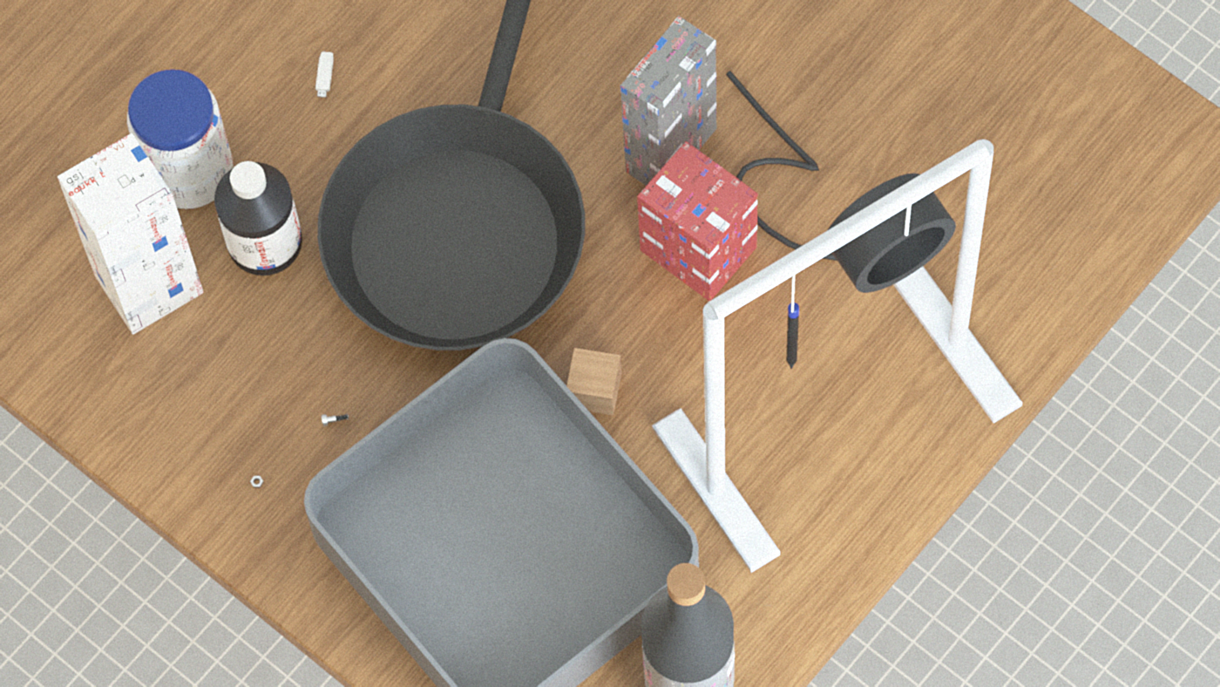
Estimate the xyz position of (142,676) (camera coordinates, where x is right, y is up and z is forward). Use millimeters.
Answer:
(-513, -365, 4384)

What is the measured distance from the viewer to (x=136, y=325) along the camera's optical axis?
11.710 feet

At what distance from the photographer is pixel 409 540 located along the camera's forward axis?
3.497 metres

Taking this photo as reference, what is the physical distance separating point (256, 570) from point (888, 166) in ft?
2.229

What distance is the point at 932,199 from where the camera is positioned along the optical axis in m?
3.262

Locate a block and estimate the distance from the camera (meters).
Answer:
[595, 379], 3.508 meters

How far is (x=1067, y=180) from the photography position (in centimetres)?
361.2

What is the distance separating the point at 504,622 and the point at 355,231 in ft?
1.300

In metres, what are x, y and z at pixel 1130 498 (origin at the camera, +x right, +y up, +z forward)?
(0.578, -0.172, 4.428)

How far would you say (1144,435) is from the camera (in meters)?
4.455

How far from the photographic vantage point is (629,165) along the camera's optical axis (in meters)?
3.606

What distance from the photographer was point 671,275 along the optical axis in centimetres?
358.8

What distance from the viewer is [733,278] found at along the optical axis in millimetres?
3585

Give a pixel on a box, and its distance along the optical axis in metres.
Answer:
(697, 221), 3.474 metres

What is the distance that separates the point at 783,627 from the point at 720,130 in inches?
18.82

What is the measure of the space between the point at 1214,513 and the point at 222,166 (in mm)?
1358
